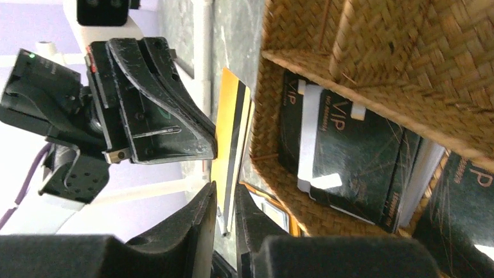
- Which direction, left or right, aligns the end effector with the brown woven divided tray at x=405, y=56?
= right
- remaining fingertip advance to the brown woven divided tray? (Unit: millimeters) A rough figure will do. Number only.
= 70
